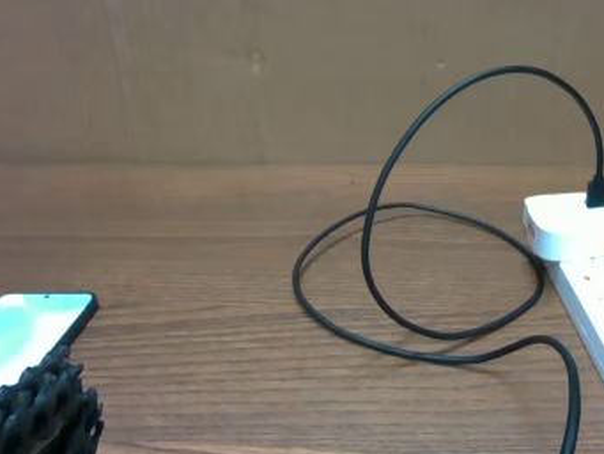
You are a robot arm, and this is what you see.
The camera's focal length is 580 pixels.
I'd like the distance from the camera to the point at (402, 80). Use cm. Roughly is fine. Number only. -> 57
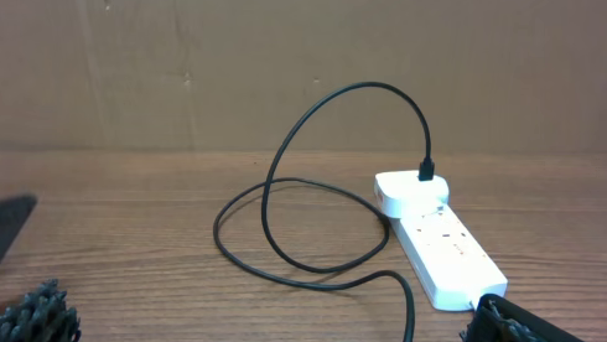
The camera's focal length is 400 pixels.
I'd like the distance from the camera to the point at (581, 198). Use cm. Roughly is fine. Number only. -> 50
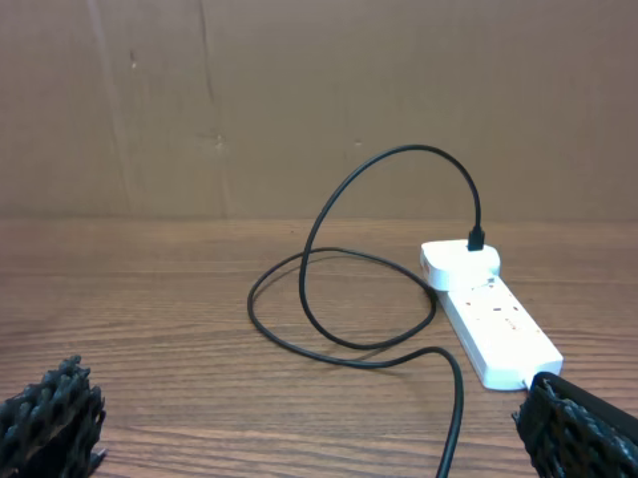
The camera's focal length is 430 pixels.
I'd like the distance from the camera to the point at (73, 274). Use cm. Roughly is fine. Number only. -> 50
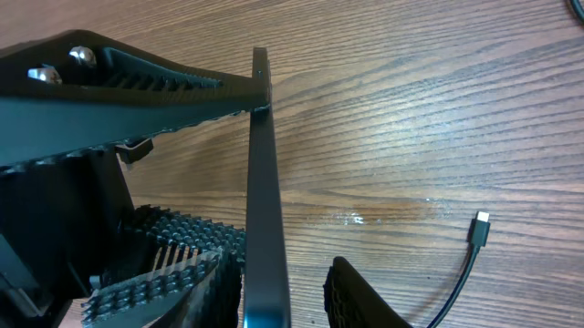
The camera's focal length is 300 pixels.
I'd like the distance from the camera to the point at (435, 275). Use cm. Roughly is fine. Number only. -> 25
